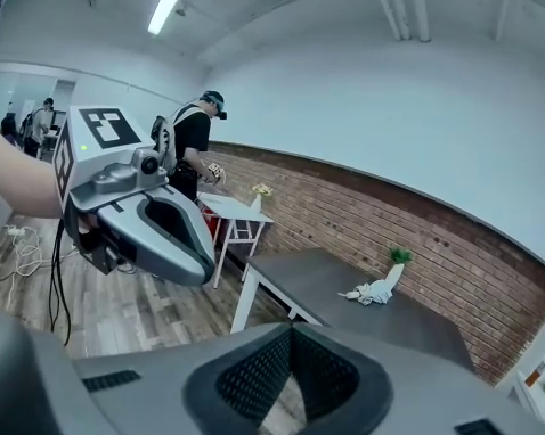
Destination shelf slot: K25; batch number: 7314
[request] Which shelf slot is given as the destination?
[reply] The destination shelf slot is K25.
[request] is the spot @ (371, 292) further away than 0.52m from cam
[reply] yes
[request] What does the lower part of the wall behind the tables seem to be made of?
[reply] It seems to be made of reddish-brown bricks.
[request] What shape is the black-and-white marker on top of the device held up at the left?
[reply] The marker is square.
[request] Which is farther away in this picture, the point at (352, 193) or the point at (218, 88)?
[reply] the point at (218, 88)
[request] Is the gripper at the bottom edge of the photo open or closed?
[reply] The gripper seems to be open, though only part of it is in view.
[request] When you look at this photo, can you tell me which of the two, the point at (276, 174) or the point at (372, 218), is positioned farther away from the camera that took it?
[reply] the point at (276, 174)
